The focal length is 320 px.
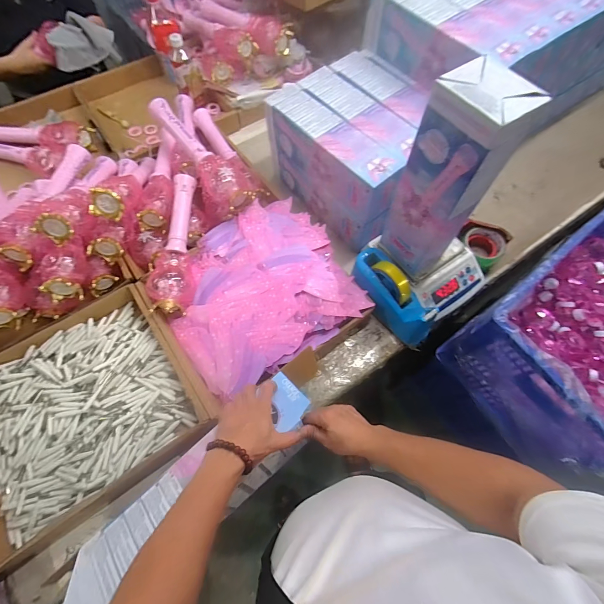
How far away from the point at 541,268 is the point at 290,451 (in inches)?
24.32

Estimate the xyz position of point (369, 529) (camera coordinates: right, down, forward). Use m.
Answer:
(0.065, 0.219, 0.311)

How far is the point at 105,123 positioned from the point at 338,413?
1021 millimetres

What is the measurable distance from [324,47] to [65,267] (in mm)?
1010

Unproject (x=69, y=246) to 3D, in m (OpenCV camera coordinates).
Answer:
(-0.454, -0.109, 0.628)

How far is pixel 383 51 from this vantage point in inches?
29.88

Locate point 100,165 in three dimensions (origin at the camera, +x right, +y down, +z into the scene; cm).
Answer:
(-48.6, -32.9, 77.5)

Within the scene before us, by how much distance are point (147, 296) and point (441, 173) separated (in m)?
0.585

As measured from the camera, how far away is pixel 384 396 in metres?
1.383

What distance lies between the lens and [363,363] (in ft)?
2.175

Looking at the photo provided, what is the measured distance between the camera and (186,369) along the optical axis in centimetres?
60.9

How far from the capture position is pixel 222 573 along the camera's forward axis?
41.77 inches

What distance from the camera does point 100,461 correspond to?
560mm

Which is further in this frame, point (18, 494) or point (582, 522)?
point (18, 494)

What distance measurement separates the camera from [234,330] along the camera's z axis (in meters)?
0.633

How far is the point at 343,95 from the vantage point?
0.709 metres

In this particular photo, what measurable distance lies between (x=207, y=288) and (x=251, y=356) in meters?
0.176

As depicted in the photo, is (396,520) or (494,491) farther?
(494,491)

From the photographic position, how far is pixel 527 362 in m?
0.590

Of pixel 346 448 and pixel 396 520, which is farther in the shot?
pixel 346 448

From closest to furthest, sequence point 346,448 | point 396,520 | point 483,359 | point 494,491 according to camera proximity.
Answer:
point 396,520
point 494,491
point 346,448
point 483,359

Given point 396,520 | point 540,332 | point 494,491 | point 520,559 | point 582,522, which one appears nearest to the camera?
point 520,559

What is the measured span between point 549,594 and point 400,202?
1.728 ft
